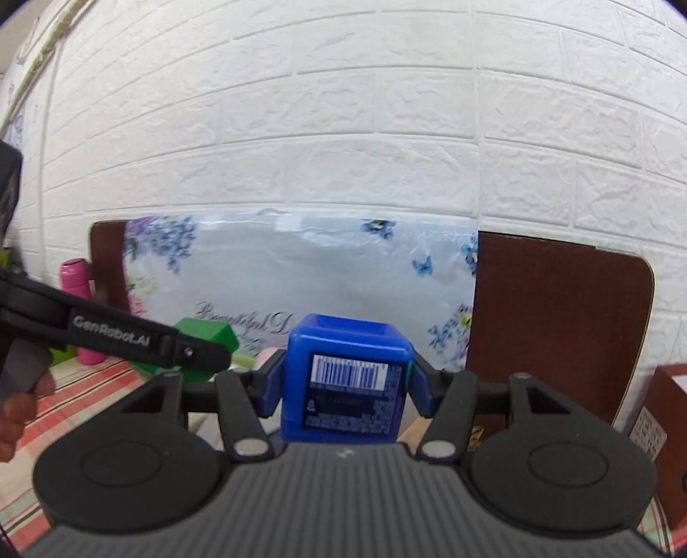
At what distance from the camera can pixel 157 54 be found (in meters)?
0.356

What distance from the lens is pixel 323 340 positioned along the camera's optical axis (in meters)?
0.114

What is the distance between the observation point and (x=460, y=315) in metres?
0.285

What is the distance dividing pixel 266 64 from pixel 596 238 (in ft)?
1.352

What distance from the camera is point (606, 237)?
0.241 m

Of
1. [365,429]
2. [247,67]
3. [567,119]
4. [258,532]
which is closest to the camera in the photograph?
[258,532]

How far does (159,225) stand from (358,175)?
277mm

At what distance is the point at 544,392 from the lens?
0.245ft

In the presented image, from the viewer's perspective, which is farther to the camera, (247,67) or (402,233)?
(247,67)

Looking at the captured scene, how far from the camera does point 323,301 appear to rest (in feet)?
1.062

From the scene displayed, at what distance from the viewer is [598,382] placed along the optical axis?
0.247 m

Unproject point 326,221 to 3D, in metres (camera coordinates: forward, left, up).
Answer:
(0.312, 0.018, 0.055)

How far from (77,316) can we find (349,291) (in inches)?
9.73

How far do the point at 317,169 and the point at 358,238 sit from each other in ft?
0.294

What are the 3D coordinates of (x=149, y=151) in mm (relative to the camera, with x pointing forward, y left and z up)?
(393, 296, 192)

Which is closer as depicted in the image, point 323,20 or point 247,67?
point 323,20

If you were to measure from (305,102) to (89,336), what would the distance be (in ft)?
1.013

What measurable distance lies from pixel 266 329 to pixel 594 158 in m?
0.401

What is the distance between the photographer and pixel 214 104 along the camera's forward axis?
1.126 feet

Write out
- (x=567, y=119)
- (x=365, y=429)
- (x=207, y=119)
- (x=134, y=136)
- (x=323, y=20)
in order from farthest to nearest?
(x=134, y=136), (x=207, y=119), (x=323, y=20), (x=567, y=119), (x=365, y=429)

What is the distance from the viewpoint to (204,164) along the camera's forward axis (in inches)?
14.37

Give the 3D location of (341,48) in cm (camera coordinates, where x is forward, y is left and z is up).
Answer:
(28.3, 0.3, 24.9)

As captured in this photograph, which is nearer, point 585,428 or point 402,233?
point 585,428
